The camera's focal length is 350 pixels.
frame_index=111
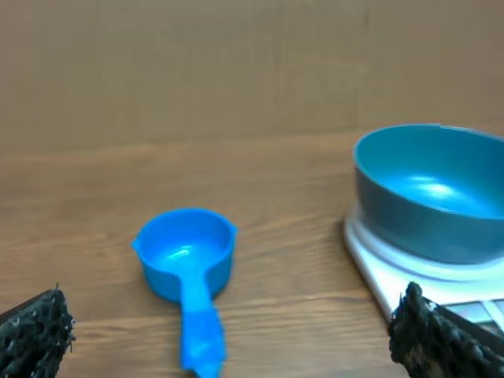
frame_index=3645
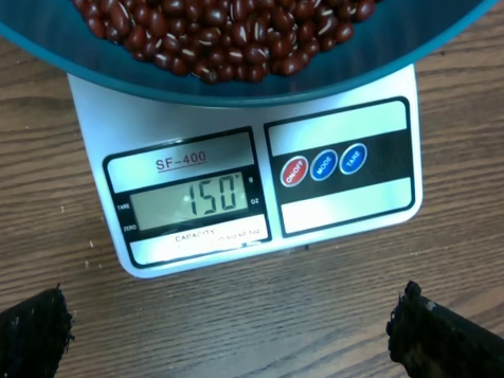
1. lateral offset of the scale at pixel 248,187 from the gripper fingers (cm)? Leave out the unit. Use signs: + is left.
-0.5
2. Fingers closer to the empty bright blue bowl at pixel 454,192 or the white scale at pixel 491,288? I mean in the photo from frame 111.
white scale
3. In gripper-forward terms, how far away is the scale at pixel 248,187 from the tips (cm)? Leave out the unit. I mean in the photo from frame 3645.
7.4
